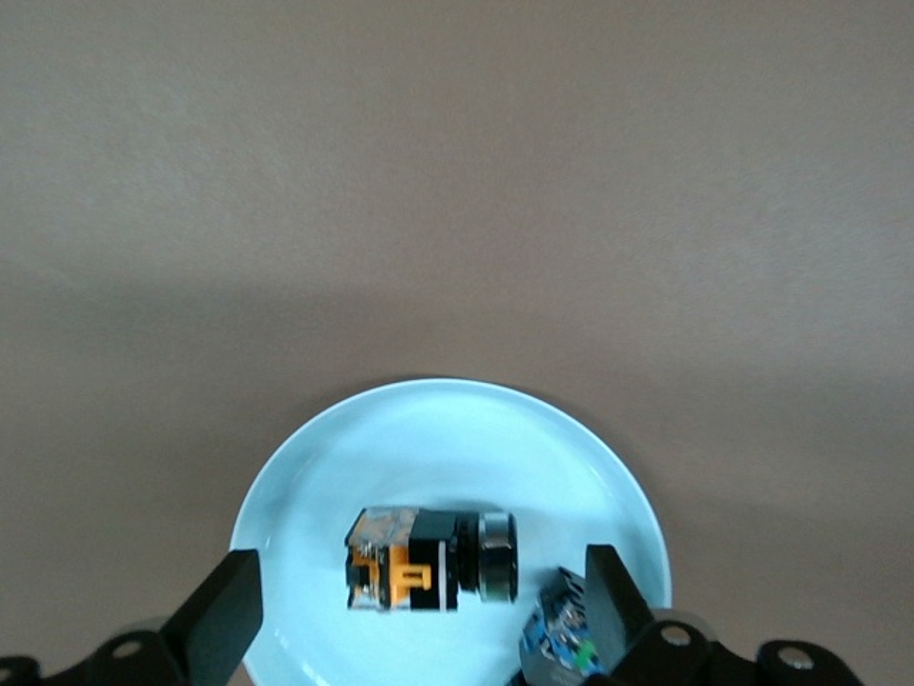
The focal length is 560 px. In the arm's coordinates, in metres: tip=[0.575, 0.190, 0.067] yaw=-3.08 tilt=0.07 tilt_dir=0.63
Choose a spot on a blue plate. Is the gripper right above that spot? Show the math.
Blue plate: pixel (439, 443)
Going straight down, the gripper lands at: (448, 472)
Gap right in the picture ≈ -0.003 m
Gap up in the picture ≈ 0.012 m
Picture right, in the arm's axes = (cos(yaw), sin(yaw)) = (cos(-3.08), sin(-3.08)) = (-0.998, -0.062)
Picture up, in the arm's axes = (-sin(yaw), cos(yaw)) = (0.062, -0.998)
Move = gap right × picture right + gap up × picture up = -0.003 × (-0.998, -0.062) + 0.012 × (0.062, -0.998) = (0.004, -0.012) m
Target = tip + move = (0.575, 0.190) + (0.004, -0.012) = (0.579, 0.178) m
Length of the move = √(0.004² + (-0.012)²) = 0.013 m
Lined up (within 0.02 m)? 0.013 < 0.02, so yes
